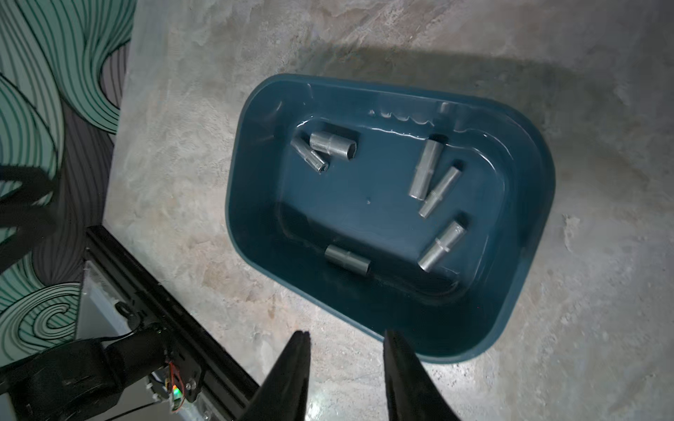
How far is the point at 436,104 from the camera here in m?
0.151

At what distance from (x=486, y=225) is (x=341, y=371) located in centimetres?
20.6

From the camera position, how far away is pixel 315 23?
0.240 meters

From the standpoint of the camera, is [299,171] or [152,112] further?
[152,112]

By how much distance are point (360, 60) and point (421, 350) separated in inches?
9.19

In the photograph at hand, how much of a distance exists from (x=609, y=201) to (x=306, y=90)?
0.238 meters

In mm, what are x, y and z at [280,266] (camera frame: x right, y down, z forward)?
(-56, 50, 218)

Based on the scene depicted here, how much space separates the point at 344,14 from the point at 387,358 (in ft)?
0.875

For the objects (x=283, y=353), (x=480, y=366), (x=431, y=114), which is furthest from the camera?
(x=480, y=366)

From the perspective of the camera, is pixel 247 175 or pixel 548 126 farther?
pixel 247 175

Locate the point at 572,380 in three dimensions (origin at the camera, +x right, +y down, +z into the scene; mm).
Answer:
(173, 121, 177)

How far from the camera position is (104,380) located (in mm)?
300

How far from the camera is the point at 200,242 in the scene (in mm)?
340

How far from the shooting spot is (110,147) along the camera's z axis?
1.468ft

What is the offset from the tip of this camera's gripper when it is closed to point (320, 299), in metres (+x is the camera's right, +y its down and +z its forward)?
(-0.017, 0.016, 0.089)

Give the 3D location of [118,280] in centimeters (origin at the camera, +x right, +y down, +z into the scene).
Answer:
(-40.6, 12.4, 42.9)

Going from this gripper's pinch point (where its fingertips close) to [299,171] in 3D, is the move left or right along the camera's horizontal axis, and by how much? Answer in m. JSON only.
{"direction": "left", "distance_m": 0.047}

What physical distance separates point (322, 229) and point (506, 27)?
221mm

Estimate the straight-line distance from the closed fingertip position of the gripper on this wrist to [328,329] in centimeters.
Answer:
18.5

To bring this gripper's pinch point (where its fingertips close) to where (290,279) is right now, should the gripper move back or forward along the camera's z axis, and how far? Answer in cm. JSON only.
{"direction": "forward", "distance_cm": 10.5}

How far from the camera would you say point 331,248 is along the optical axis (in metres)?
0.238

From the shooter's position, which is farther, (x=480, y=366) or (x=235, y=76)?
(x=235, y=76)

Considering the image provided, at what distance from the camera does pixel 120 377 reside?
1.034 ft

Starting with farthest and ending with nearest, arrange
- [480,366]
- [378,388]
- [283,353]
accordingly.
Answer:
[378,388], [480,366], [283,353]

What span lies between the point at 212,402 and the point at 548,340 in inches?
16.60

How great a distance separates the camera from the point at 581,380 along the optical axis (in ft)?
0.573

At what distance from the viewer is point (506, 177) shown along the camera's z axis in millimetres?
180
